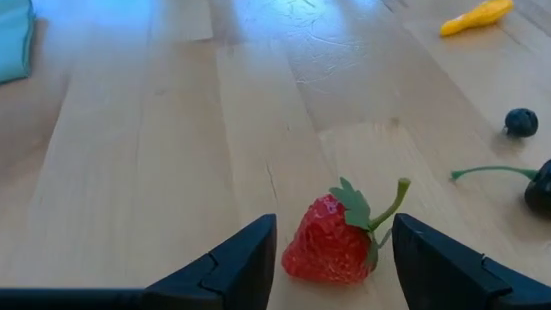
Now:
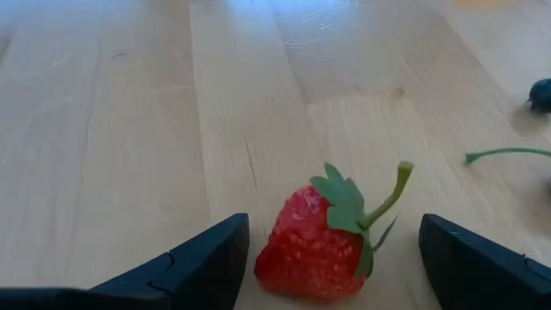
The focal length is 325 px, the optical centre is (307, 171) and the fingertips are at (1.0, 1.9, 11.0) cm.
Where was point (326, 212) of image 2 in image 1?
[343, 214]
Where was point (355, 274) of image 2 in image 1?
[362, 264]
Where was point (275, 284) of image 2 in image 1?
[299, 270]
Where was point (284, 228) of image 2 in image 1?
[308, 224]
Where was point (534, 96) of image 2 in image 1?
[508, 123]
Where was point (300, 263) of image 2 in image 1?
[319, 252]
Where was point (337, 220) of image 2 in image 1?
[351, 220]
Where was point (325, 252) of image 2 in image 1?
[339, 243]
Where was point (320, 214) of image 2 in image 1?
[337, 214]
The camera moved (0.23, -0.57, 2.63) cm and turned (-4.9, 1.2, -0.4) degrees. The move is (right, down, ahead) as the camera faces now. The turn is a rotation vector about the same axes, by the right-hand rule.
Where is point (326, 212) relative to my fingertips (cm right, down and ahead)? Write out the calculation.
Same point in image 1: (343, 214)
Lens distortion: small
With the camera's turn undone = (343, 214) rotated by (4.9, -1.2, 0.4) degrees = (336, 186)
Shift in y = 186 − 212 = -26 px
Pixels from centre = 186 − 171 = 15 px
Depth = (focal length × move down − pixels from centre × move ahead) / shift = (325 × (-0.57) − 15 × 2.63) / (-26) = (-185.25 − 39.45) / (-26) = -224.7 / (-26) = 8.6 cm
Right of the camera = (x − centre x) × depth / focal length = (326 − 307) × 8.6 / 325 = 0.5 cm
Down from the camera = (y − centre y) × depth / focal length = (212 − 171) × 8.6 / 325 = 1.1 cm
Offset = (right, down, depth) − fingertips = (0.5, 1.1, 8.6) − (1.0, 1.9, 11.0) = (-0.5, -0.8, -2.4) cm
Would the fingertips close on that exact spot? maybe
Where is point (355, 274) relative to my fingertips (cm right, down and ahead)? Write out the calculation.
Same point in image 1: (362, 264)
Lens distortion: small
With the camera's turn undone = (362, 264) rotated by (4.9, -1.2, 0.4) degrees = (353, 235)
Shift in y = 235 − 274 = -39 px
Pixels from centre = 235 − 171 = 64 px
Depth = (focal length × move down − pixels from centre × move ahead) / shift = (325 × (-0.57) − 64 × 2.63) / (-39) = (-185.25 − 168.32) / (-39) = -353.57 / (-39) = 9.1 cm
Right of the camera = (x − centre x) × depth / focal length = (355 − 307) × 9.1 / 325 = 1.3 cm
Down from the camera = (y − centre y) × depth / focal length = (274 − 171) × 9.1 / 325 = 2.9 cm
Offset = (right, down, depth) − fingertips = (1.3, 2.9, 9.1) − (1.0, 1.9, 11.0) = (0.3, 1.0, -1.9) cm
Would the fingertips close on that exact spot? yes
